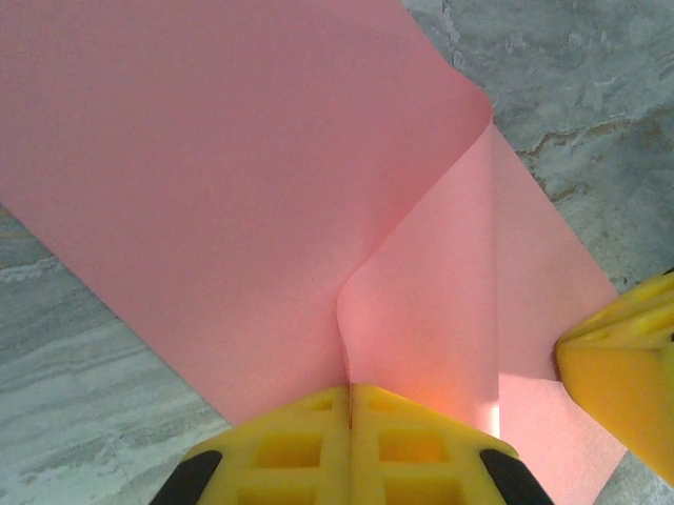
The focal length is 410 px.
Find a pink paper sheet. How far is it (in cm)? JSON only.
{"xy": [272, 179], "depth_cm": 9.3}
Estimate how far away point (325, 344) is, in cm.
9.3
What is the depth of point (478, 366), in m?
0.103
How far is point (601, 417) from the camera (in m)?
0.100
